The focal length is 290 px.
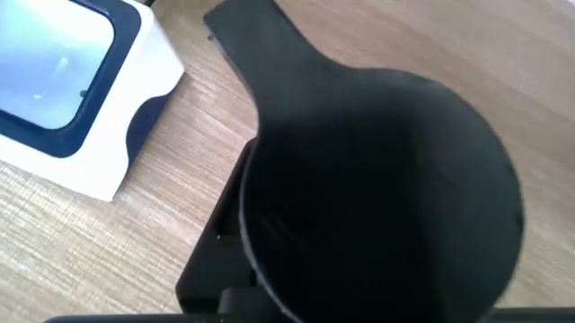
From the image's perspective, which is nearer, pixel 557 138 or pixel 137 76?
pixel 137 76

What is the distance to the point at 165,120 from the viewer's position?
0.687ft

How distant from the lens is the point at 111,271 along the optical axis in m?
0.18

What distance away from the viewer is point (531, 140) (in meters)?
0.22

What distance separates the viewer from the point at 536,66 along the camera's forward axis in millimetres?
239

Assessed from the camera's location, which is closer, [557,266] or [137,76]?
[137,76]

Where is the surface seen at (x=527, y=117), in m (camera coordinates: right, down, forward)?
(0.191, -0.034, 0.227)

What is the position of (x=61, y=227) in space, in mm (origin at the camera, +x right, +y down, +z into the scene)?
(-144, 43, 187)

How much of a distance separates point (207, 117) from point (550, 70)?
0.922 feet

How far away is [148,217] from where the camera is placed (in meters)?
0.20

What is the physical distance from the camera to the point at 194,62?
22.2cm

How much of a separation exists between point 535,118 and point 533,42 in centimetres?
7.1

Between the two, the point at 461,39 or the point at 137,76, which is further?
the point at 461,39

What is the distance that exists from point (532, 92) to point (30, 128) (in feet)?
1.07

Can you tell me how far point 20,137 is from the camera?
118mm

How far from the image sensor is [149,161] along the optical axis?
202mm

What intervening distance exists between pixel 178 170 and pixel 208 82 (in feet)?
0.23

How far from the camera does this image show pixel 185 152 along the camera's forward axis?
0.676ft

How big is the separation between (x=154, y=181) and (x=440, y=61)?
0.23m

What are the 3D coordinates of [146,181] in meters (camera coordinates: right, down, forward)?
(-0.095, 0.014, 0.199)

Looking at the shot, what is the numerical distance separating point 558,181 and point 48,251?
1.192 ft
